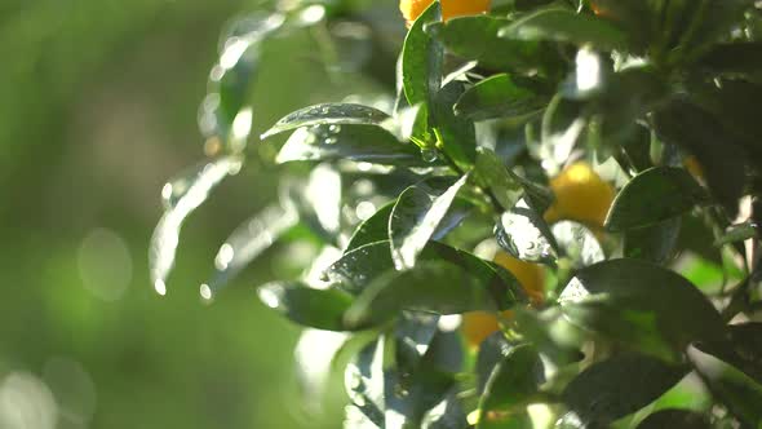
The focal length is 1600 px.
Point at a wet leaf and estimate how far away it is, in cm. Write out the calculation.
Pixel: (641, 306)
Edge pixels: (565, 288), (723, 328)
Span in the image = √((723 − 565)² + (328 − 288)²) = 163 px
Physical span ≈ 4.6 cm
Depth = focal length × physical span / span in the image = 1600 × 4.6 / 163 = 45.2 cm
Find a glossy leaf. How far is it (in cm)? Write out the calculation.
Pixel: (434, 251)
Edge pixels: (333, 264), (519, 284)
Span in the image = √((519 − 333)² + (284 − 264)²) = 187 px
Physical span ≈ 5.7 cm
Depth = focal length × physical span / span in the image = 1600 × 5.7 / 187 = 48.8 cm
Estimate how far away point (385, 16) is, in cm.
73.9
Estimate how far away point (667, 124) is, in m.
0.45
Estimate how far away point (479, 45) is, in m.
0.47
